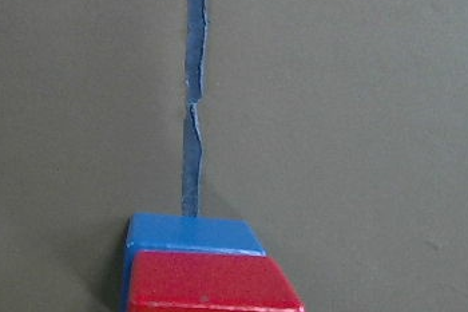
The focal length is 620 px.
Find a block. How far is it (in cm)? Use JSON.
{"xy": [181, 291], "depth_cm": 18.3}
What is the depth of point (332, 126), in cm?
26.9
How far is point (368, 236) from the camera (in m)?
0.273
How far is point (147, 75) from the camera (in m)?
0.264
